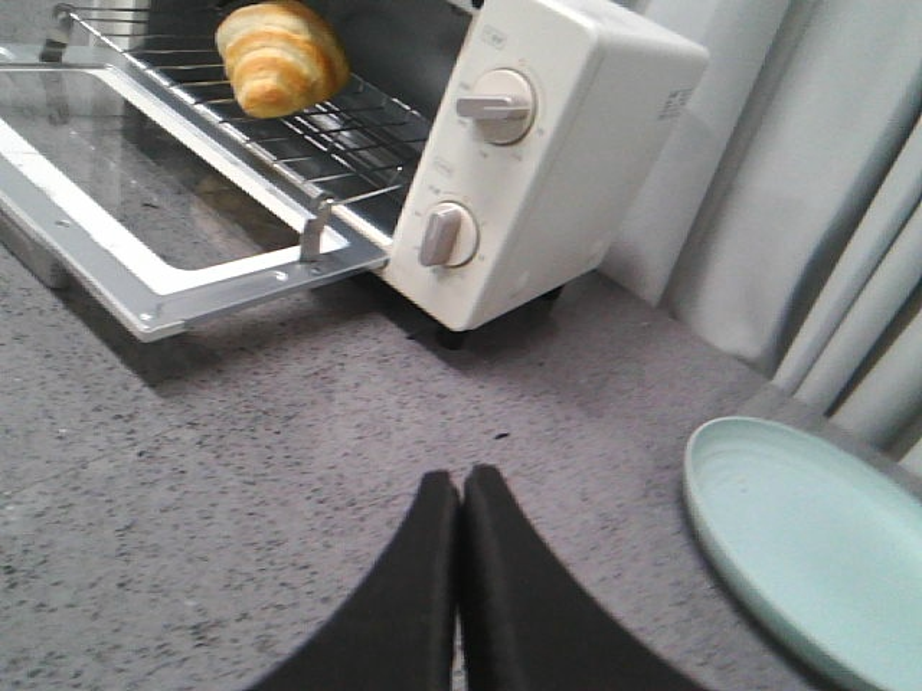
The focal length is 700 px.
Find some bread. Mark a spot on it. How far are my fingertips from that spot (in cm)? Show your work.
Where the fingertips would meet: pixel (470, 522), depth ≈ 11.7 cm
Bread: pixel (283, 56), depth ≈ 43.2 cm
Forward = object depth - fingertip depth = 43.2 - 11.7 = 31.5 cm
Right of the fingertips ≈ -11.2 cm
Down from the fingertips ≈ -19.8 cm
Distance = sqrt(forward^2 + right^2 + down^2) = sqrt(31.5^2 + (-11.2)^2 + (-19.8)^2) = 38.9 cm
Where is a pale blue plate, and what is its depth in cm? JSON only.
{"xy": [811, 536], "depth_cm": 42.5}
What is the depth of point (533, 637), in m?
0.069
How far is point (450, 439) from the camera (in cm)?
37.7
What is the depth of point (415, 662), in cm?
6.4
